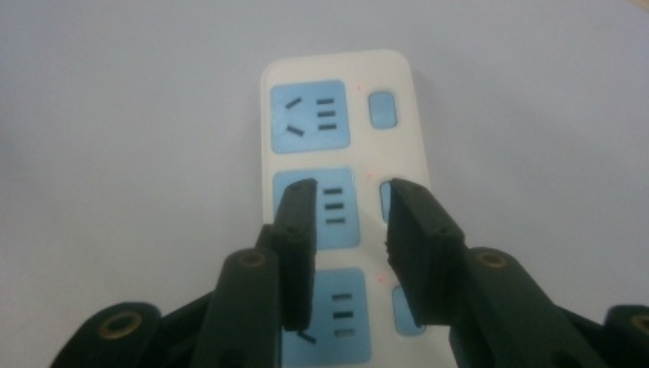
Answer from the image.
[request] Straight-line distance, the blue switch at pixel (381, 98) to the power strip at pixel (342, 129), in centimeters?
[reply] 2.4 cm
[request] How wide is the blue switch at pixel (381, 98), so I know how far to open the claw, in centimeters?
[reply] 1.1 cm
